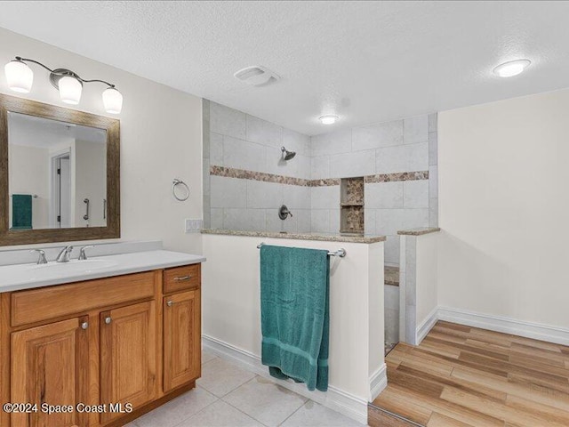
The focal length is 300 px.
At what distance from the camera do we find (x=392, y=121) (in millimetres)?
3459

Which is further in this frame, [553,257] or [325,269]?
[553,257]

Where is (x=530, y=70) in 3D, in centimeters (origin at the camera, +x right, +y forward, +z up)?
(180, 224, 105)

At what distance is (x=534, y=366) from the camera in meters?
2.24

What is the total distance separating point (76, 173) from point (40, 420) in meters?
1.39

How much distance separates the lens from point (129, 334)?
1.66 meters

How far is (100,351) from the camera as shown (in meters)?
1.54

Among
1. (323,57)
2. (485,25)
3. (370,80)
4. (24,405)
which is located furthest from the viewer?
(370,80)

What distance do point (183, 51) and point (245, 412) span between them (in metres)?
2.29

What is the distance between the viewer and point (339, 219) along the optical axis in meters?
3.93

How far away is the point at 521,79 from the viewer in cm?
238

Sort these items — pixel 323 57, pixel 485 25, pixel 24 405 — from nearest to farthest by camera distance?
pixel 24 405 < pixel 485 25 < pixel 323 57

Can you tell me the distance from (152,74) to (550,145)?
3.33 metres

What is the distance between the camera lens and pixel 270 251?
204 centimetres

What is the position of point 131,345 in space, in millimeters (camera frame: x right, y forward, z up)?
(-837, 1664, -721)

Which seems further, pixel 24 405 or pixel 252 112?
pixel 252 112

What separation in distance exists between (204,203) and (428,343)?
2.30 m

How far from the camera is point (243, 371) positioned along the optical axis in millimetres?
2322

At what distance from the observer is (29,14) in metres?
1.60

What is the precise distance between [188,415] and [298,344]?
2.53 ft

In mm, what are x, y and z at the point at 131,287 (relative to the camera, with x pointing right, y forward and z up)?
(-835, 1660, -404)

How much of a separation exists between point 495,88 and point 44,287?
11.1 feet

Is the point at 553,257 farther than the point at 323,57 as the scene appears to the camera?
Yes
